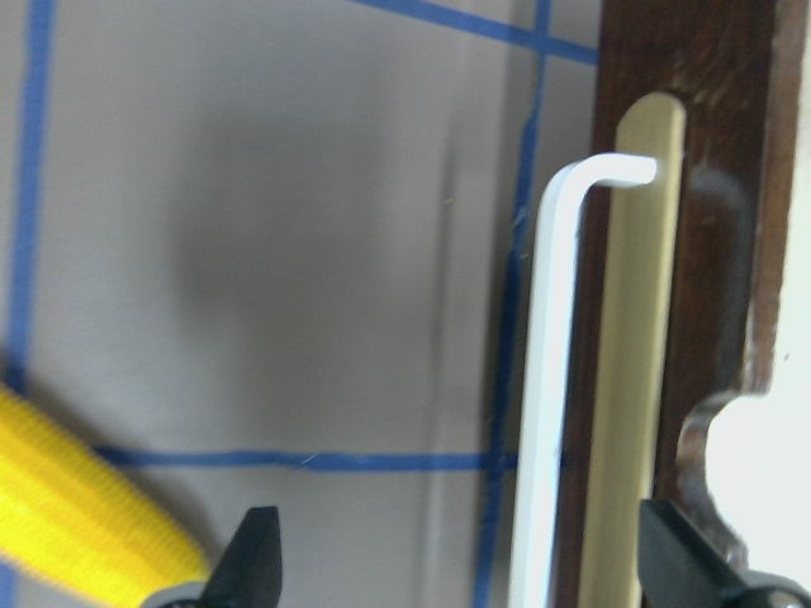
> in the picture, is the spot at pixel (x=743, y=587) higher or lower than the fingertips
lower
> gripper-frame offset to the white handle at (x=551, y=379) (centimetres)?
right: 3 centimetres, up: 3 centimetres and forward: 3 centimetres
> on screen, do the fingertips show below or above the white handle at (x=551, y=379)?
below
